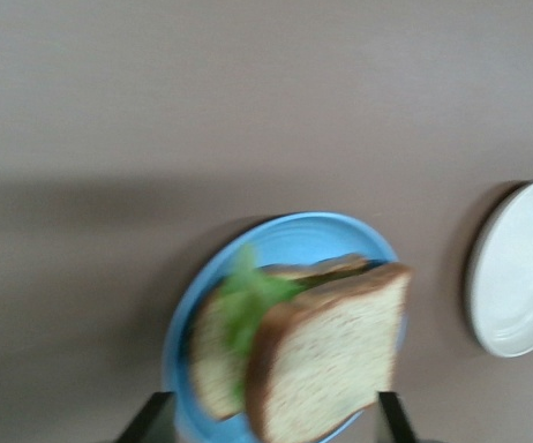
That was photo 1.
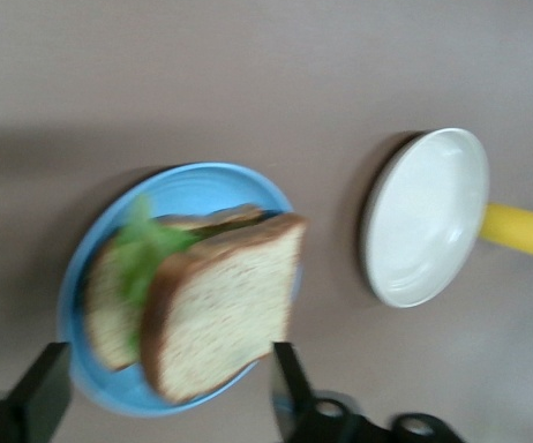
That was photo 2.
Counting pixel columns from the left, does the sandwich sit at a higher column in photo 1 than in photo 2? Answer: Yes.
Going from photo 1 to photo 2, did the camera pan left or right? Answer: Right.
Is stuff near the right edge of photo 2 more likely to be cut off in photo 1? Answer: Yes.
